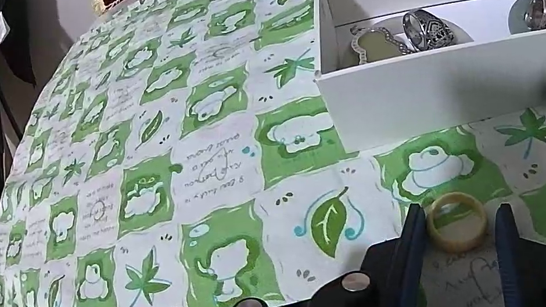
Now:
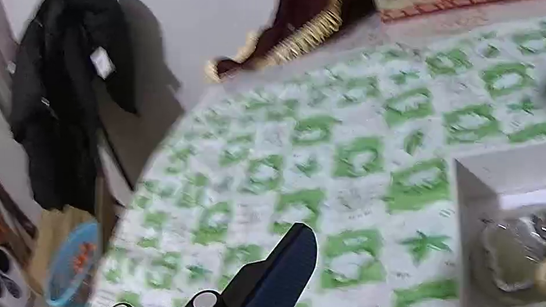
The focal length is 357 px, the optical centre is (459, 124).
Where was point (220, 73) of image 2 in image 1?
[107, 2]
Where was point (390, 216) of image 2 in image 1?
[257, 51]
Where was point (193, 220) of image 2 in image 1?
[73, 125]
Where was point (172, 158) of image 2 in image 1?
[59, 81]
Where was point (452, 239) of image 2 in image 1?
[320, 58]
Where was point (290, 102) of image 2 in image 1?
out of view
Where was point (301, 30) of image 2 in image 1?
out of view
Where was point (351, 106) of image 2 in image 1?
out of view
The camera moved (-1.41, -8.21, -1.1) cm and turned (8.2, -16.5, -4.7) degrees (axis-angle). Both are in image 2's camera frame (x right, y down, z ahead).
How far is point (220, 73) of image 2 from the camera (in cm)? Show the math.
Match in image 1: (107, 2)
Lens distortion: too large to triangulate
Estimated depth ≈ 45.3 cm
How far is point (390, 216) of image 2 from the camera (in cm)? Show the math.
Match in image 1: (257, 51)
Lens distortion: too large to triangulate
Estimated depth ≈ 22.8 cm
